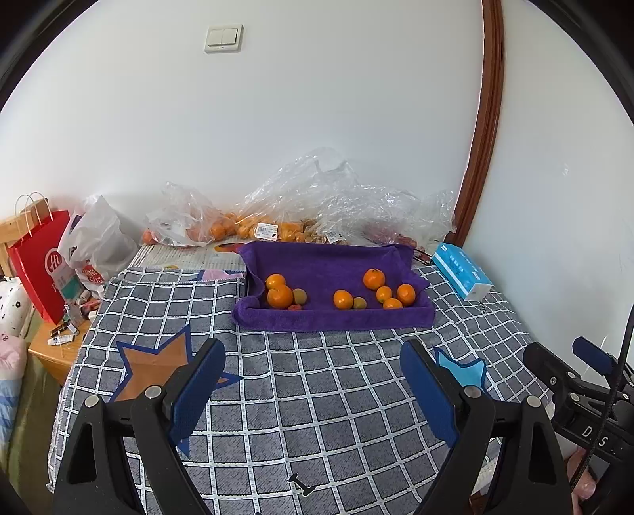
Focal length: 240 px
distance camera to the spot at pixel column 400, row 201 (m) = 0.459
distance camera to the spot at pixel column 434, row 282 (m) = 0.513
distance camera to the spot at pixel column 193, row 292 (m) = 0.396
